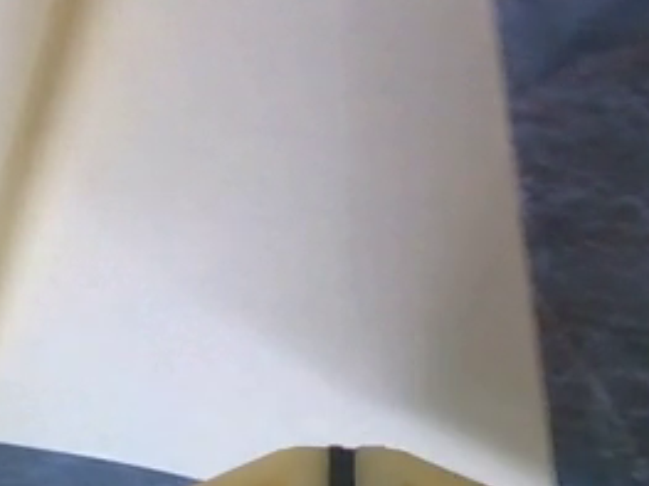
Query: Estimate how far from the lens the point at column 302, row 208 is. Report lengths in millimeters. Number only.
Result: 100
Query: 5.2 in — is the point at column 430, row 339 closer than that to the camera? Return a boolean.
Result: True
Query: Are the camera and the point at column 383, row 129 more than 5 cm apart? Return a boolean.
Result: True
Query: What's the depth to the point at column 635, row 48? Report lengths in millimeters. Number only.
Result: 75
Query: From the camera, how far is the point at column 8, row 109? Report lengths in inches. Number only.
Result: 4.2
